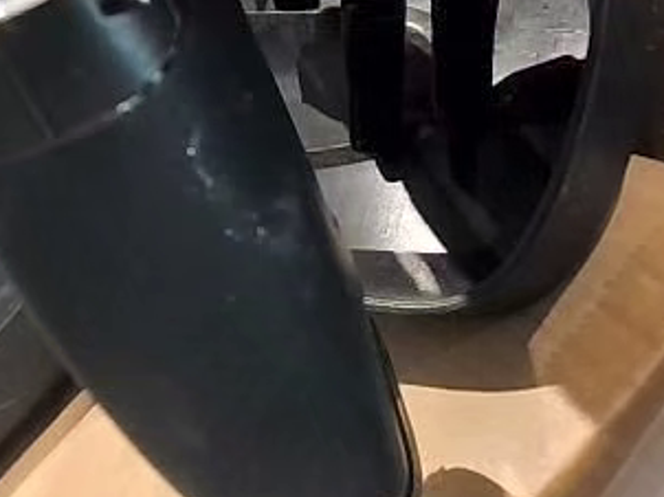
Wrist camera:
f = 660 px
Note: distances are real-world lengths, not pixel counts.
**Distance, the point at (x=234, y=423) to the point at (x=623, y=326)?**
0.105 m.

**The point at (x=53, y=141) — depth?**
0.048 m.

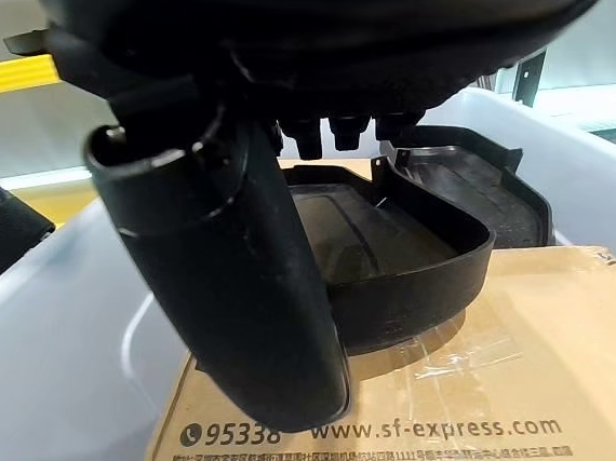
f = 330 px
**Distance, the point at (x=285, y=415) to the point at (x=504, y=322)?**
0.157 m.

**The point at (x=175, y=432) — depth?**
0.153 m.

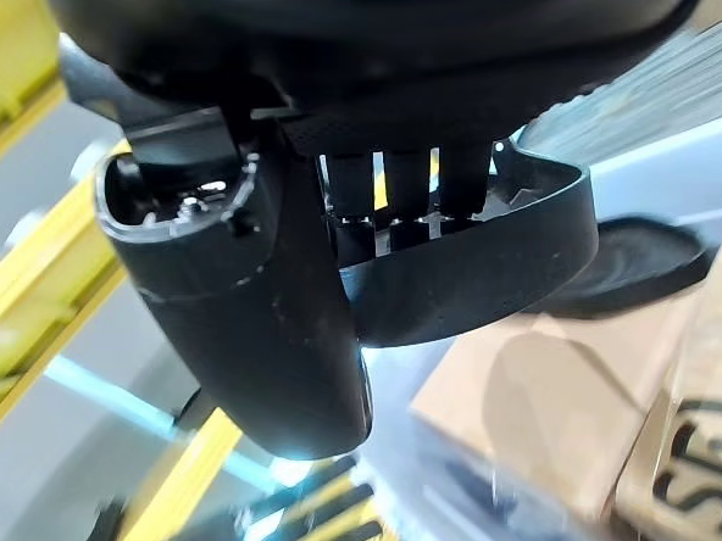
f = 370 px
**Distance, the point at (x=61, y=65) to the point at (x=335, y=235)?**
0.082 m.

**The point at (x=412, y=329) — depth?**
0.100 m.

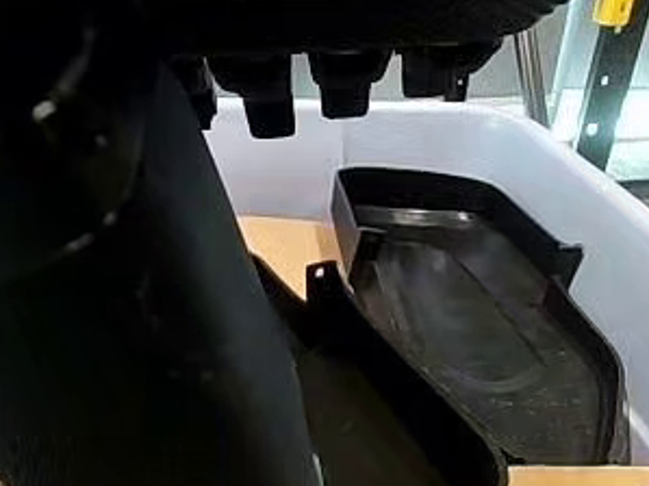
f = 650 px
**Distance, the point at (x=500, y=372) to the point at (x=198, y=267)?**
0.323 m.

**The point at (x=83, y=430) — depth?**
0.059 m.

